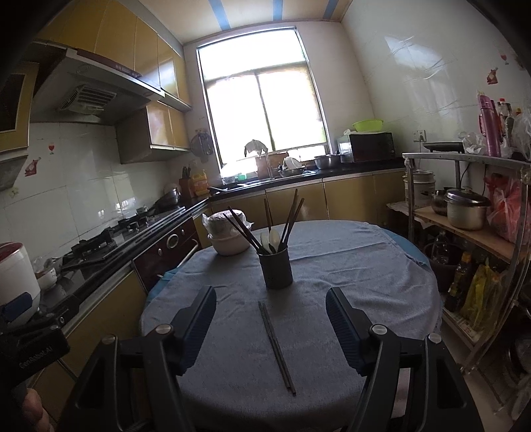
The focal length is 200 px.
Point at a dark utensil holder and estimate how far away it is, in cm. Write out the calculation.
Location: (275, 266)
Edges: (262, 273), (291, 266)
Span in the image = √((291 - 262)² + (273 - 266)²) = 30 px
Physical span ≈ 7.3 cm
Distance = focal length · physical span / span in the image = 200 · 7.3 / 30 = 48.7 cm
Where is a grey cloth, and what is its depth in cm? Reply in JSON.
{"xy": [233, 389], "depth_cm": 25.3}
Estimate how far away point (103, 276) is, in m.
0.42
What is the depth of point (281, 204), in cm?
145.1
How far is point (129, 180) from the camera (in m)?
1.27
